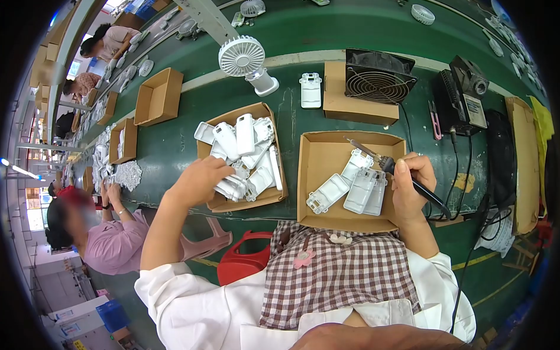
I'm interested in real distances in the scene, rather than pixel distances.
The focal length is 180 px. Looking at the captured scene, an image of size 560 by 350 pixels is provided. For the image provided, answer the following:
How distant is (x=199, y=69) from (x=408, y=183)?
670 millimetres

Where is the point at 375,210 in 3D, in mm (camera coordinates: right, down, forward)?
(205, 75, 350)

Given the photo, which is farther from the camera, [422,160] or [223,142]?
[223,142]

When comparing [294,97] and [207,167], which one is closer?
[207,167]

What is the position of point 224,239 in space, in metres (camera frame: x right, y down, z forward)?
(-0.395, 0.457, 1.205)

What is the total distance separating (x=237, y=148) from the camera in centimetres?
39.5

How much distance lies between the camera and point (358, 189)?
0.360 metres

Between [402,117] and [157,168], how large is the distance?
30.51 inches

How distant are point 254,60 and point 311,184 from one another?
11.57 inches

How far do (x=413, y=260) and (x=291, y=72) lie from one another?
493 mm

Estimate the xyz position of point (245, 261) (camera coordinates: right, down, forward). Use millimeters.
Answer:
(-170, 413, 797)

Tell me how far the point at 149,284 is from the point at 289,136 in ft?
1.409

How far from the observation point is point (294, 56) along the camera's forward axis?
41.8 centimetres

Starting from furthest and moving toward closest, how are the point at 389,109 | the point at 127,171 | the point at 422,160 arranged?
the point at 127,171 → the point at 389,109 → the point at 422,160

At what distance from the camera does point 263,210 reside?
436 millimetres

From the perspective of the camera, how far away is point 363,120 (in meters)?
0.363

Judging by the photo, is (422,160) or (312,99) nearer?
(422,160)

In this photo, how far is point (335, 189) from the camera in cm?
37.3

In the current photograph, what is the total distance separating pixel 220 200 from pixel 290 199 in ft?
0.614

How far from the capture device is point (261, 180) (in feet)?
1.323

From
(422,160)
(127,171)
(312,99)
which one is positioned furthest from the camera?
(127,171)

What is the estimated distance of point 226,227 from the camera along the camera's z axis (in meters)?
1.230

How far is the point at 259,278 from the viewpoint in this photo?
0.254m
